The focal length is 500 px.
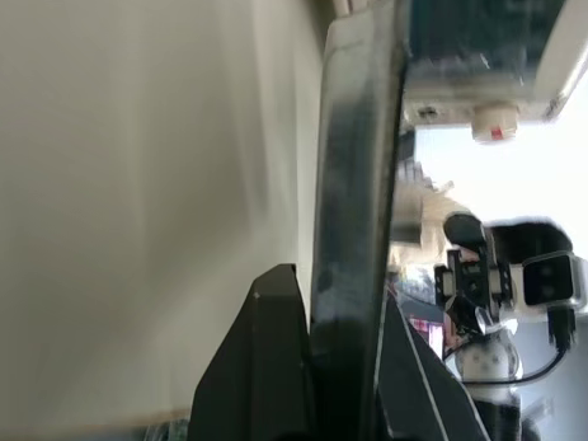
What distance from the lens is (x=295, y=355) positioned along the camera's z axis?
0.07m

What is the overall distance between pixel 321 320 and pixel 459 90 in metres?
0.39

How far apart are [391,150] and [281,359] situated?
3.1 centimetres

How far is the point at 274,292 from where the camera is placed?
8.0 centimetres

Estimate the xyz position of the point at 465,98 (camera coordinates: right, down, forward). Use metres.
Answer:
(0.141, -0.101, 0.425)

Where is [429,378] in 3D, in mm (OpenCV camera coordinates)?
(19, 22, 68)

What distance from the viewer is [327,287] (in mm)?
65

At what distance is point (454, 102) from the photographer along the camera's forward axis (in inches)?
17.08

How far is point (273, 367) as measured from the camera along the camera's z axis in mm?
65

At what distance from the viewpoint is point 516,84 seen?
39.5cm

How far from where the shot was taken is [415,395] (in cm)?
6.4

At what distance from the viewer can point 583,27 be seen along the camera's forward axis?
31.7 centimetres

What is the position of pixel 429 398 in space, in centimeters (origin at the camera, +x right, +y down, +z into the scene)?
(1.8, 2.3, 6.5)

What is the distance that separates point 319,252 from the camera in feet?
0.21
